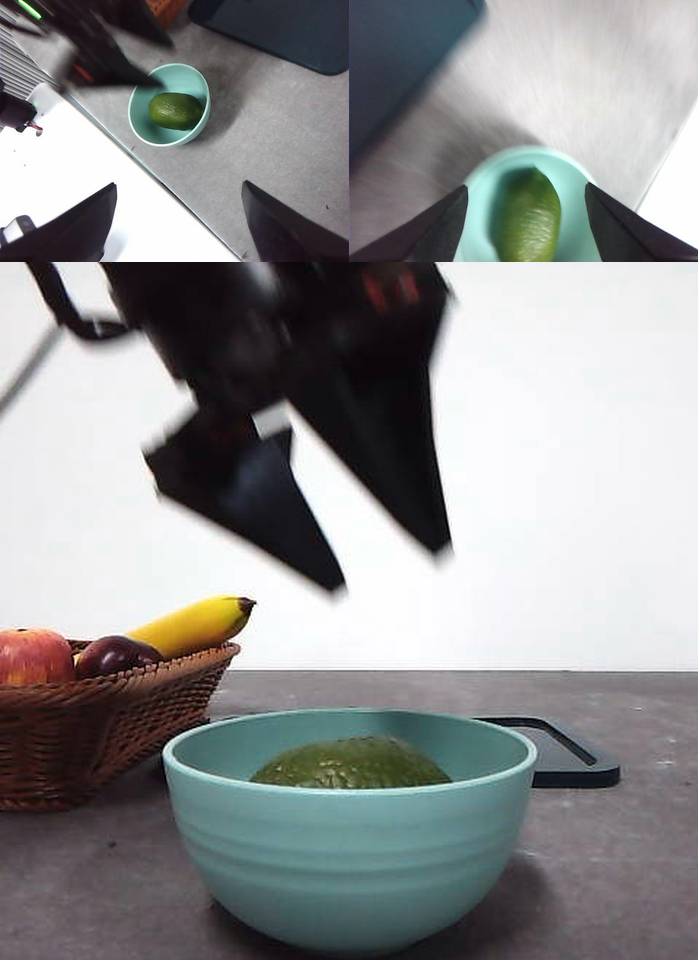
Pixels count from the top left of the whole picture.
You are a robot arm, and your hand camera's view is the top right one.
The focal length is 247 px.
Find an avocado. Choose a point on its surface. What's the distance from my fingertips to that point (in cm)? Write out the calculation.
Where the fingertips would meet: pixel (529, 191), depth ≈ 12.3 cm
Avocado: pixel (529, 223), depth ≈ 18.5 cm
Forward = object depth − fingertip depth = 18.5 − 12.3 = 6.2 cm
Right of the fingertips ≈ 0.0 cm
Down from the fingertips ≈ 3.9 cm
Total distance = √(forward² + right² + down²) = √(6.2² + 0.0² + 3.9²) = 7.3 cm
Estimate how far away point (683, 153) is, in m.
0.28
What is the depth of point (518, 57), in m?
0.26
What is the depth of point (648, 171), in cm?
27.0
